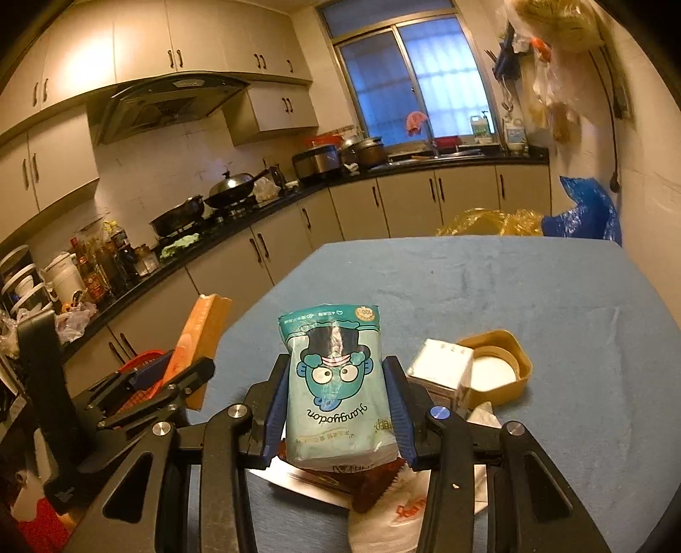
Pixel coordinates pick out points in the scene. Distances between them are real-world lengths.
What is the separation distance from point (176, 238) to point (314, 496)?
1.29 metres

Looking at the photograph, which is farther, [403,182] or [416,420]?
[403,182]

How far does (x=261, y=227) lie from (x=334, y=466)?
49.84 inches

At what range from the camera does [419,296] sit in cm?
35.0

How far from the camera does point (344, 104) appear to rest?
1768 mm

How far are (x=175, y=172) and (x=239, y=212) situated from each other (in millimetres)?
568

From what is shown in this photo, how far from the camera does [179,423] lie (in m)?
0.12

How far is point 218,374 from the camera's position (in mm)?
312

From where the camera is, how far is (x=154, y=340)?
0.78 m

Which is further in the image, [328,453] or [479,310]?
[479,310]

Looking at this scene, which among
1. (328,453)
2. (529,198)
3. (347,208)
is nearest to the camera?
(328,453)

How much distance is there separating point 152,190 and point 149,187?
0.03m

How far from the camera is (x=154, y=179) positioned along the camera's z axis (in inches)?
44.86

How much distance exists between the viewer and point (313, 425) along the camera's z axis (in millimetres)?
87

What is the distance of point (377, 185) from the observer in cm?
152.5

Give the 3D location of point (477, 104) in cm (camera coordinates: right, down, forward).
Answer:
(110.4, -146.6, 140.3)

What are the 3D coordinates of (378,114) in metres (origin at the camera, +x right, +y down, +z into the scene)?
(0.373, -1.543, 1.841)

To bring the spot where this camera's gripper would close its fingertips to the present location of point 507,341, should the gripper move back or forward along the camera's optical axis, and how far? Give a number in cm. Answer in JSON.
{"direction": "forward", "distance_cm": 7.6}

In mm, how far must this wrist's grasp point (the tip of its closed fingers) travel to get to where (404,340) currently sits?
175

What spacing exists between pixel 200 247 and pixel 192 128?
105.3 centimetres

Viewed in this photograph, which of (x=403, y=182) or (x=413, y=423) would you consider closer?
(x=413, y=423)

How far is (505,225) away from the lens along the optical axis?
0.71m

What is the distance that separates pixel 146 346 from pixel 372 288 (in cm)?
84.3

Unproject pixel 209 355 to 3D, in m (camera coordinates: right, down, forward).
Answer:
(-0.104, 0.052, 0.195)

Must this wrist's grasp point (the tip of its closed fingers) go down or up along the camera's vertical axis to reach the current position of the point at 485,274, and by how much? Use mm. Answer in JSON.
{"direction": "up", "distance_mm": 65}

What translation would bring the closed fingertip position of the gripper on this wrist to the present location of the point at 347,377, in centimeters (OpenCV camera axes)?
(0.3, -0.4, -3.2)

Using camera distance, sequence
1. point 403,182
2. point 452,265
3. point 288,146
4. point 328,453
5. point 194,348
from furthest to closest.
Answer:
point 288,146, point 403,182, point 452,265, point 194,348, point 328,453
